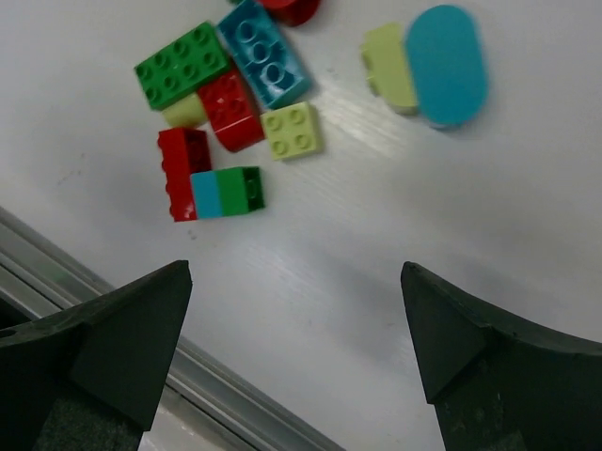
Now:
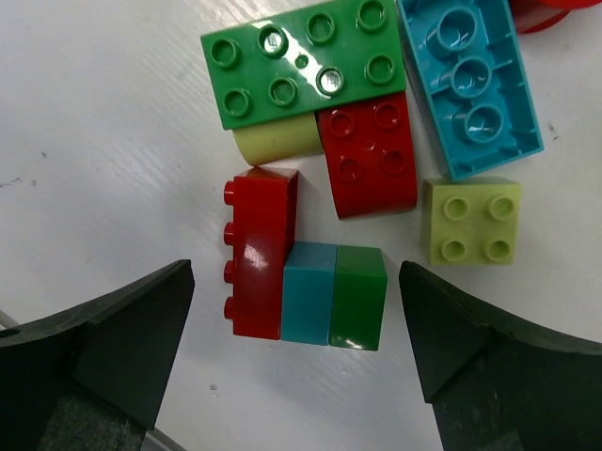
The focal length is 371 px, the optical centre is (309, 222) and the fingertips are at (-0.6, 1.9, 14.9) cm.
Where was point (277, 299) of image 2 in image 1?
[191, 197]
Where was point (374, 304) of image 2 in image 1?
[239, 186]
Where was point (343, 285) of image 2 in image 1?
[221, 178]
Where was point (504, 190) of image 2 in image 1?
[295, 106]
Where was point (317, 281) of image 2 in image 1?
[208, 181]
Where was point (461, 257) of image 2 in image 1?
[283, 150]
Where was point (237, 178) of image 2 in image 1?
[160, 132]
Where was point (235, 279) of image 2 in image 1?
[170, 191]
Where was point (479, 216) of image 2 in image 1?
[286, 124]
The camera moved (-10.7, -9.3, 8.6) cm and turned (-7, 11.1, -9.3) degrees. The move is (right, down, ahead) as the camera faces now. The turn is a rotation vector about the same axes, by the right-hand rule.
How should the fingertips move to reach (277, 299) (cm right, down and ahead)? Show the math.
Match in image 1: (191, 197)
Lens distortion: small
With the camera's turn undone = (191, 197) rotated by (7, -11.1, 9.3) degrees = (113, 120)
Parallax in y = 120 - 299 = -179 px
Pixels from centre = 120 - 222 = -102 px
Depth = (focal length * move down - pixels from centre * move ahead) / parallax = (371 * (-9.3) - (-102) * 8.6) / (-179) = (-3450.3 - (-877.2)) / (-179) = -2573.1 / (-179) = 14.4 cm
Right of the camera = (x - centre x) * depth / focal length = (277 - 309) * 14.4 / 371 = -1.2 cm
Down from the camera = (y - centre y) * depth / focal length = (299 - 222) * 14.4 / 371 = 3.0 cm
From the fingertips = (right, down, depth) - fingertips = (-1.2, 3.0, 14.4) - (-0.6, 1.9, 14.9) = (-0.6, 1.1, -0.5) cm
If I closed now, would that point be between the fingertips? yes
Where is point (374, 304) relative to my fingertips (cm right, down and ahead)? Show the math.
Match in image 1: (239, 186)
Lens distortion: small
With the camera's turn undone = (239, 186) rotated by (7, -11.1, 9.3) degrees = (170, 118)
Parallax in x = 170 - 374 = -204 px
Pixels from centre = 170 - 309 = -139 px
Depth = (focal length * move right - pixels from centre * move ahead) / parallax = (371 * (-10.7) - (-139) * 8.6) / (-204) = (-3969.7 - (-1195.4)) / (-204) = -2774.3 / (-204) = 13.6 cm
Right of the camera = (x - centre x) * depth / focal length = (374 - 309) * 13.6 / 371 = 2.4 cm
Down from the camera = (y - centre y) * depth / focal length = (304 - 222) * 13.6 / 371 = 3.0 cm
From the fingertips = (right, down, depth) - fingertips = (2.4, 3.0, 13.6) - (-0.6, 1.9, 14.9) = (3.0, 1.1, -1.3) cm
If I closed now, would that point be between the fingertips? maybe
